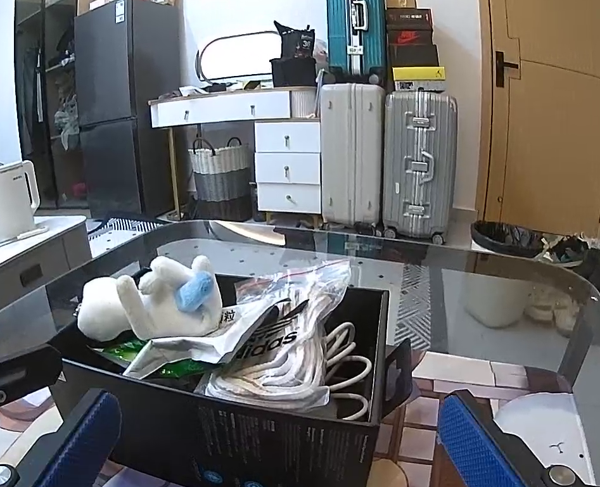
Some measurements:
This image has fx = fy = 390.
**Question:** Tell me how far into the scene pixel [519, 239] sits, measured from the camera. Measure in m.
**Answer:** 1.162 meters, roughly.

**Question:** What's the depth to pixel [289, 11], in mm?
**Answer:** Roughly 2082 millimeters.

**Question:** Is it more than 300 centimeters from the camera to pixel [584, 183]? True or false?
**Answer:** False.

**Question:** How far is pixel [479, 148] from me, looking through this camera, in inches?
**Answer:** It's 81.6 inches away.

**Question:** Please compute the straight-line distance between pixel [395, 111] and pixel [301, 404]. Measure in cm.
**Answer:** Close to 175.9 centimeters.

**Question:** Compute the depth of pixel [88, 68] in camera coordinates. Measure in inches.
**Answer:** Pixel [88, 68] sits about 79.8 inches away.

